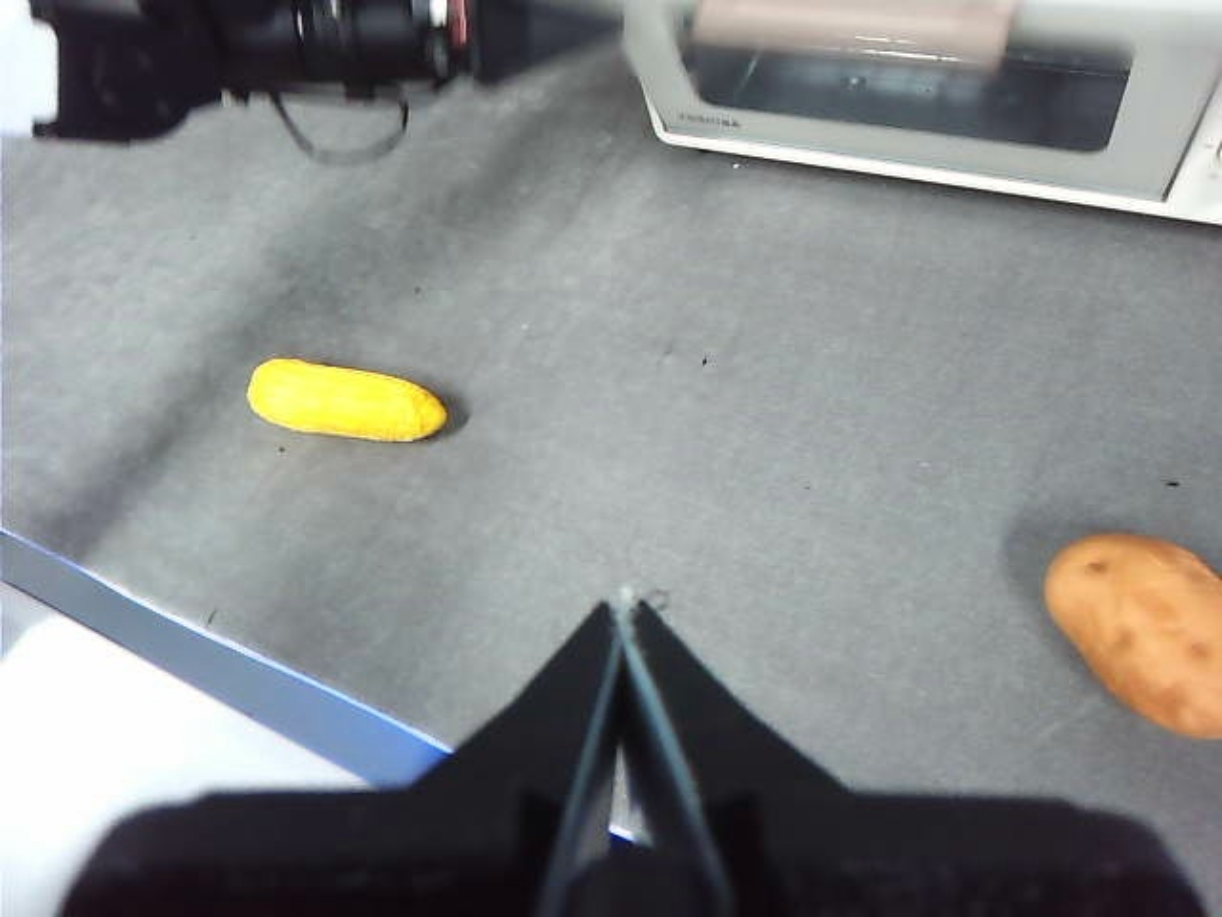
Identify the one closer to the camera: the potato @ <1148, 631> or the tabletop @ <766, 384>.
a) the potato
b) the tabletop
a
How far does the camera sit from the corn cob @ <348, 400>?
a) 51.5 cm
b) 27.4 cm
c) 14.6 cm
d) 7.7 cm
a
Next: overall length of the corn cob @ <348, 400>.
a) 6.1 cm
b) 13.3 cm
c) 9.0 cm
b
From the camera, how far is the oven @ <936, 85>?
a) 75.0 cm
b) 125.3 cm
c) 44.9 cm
c
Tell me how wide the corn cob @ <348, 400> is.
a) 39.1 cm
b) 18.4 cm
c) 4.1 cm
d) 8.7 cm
c
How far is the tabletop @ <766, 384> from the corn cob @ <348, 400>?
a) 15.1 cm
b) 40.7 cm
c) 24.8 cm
c
